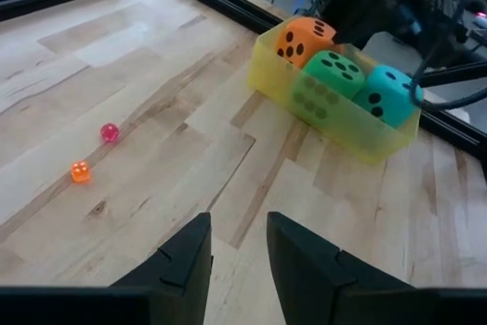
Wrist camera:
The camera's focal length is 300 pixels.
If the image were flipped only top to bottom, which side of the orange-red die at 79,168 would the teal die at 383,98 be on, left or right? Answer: right
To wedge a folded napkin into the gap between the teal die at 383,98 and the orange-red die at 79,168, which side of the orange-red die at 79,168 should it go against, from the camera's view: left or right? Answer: right
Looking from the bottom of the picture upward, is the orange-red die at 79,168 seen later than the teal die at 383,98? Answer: no
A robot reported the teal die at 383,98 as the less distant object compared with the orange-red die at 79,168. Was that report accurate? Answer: no
